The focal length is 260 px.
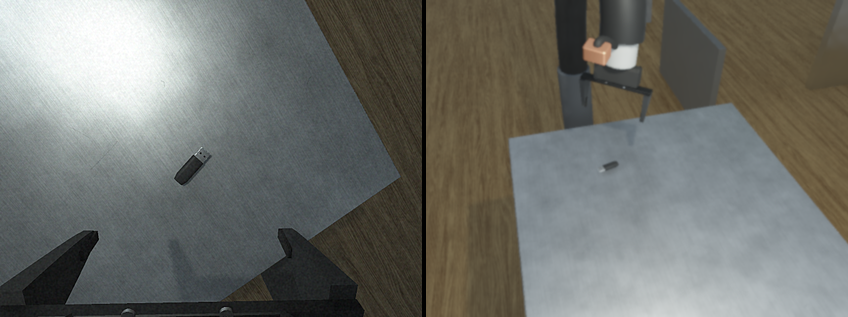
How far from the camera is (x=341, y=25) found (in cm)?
115.3

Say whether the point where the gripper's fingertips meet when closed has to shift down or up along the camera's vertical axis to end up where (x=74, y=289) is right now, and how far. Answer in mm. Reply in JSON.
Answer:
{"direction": "down", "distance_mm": 98}

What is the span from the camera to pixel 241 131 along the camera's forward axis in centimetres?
27.7

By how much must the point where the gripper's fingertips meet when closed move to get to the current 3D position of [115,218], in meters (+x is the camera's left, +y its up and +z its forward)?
(0.089, -0.019, 0.122)

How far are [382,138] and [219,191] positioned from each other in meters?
1.267

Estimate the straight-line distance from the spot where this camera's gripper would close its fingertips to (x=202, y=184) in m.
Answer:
0.128

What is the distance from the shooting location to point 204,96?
26.8 centimetres

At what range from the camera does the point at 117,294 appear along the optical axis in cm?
29.0

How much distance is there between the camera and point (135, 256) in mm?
285

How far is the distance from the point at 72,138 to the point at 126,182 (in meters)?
0.068

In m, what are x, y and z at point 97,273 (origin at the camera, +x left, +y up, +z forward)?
(0.124, -0.125, 0.284)

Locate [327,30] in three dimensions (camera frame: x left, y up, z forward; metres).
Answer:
(-0.516, 0.565, 1.150)

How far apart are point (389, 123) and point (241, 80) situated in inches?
50.18

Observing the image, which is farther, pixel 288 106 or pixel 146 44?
pixel 288 106

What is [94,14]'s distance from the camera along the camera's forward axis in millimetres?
248

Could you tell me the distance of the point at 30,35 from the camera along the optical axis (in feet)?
0.804

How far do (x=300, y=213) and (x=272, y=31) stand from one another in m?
0.199

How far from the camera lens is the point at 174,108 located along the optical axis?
0.877 feet

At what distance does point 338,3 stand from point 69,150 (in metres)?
1.309

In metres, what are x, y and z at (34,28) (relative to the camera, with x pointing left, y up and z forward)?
(0.166, 0.122, 0.245)

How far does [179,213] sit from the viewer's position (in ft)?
0.929

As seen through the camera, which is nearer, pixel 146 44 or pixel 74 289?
pixel 146 44

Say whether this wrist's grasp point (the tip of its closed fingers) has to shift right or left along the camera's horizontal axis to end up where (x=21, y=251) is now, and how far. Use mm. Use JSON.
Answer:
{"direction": "left", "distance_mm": 186}

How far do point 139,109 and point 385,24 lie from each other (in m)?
1.369
